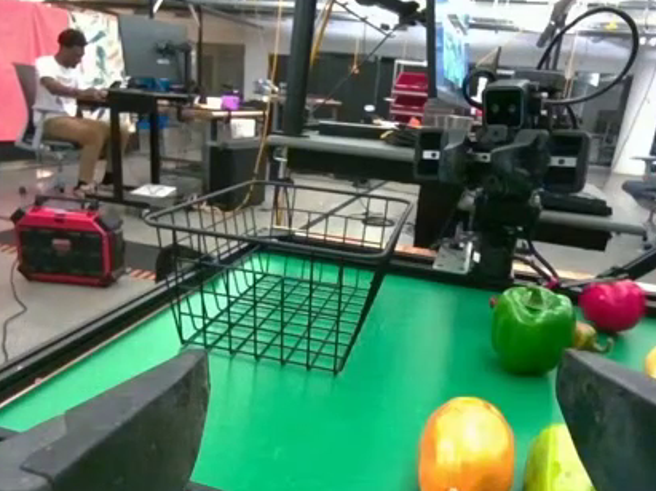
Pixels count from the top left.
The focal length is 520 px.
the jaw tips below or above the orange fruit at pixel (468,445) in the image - above
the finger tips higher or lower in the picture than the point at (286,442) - higher
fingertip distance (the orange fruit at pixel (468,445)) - 210 mm
